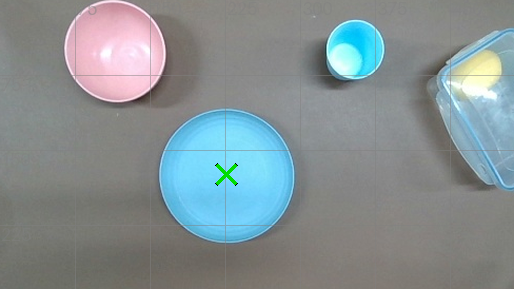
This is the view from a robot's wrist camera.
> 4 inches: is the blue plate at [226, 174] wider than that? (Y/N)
Y
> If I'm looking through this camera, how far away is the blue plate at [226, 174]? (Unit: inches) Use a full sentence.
Judging by eye, the blue plate at [226, 174] is 24.7 inches from the camera.
